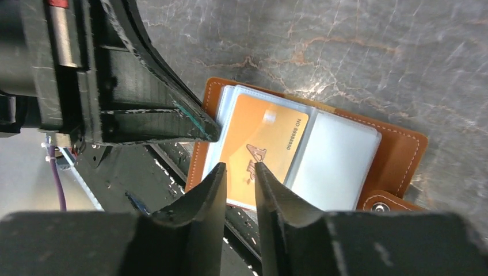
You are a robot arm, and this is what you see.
Would the leather cover at (402, 146) mostly fit inside a crop of the image's right half?
yes
Would the leather cover at (402, 146) have to move rightward in the picture to reach its centre?
no
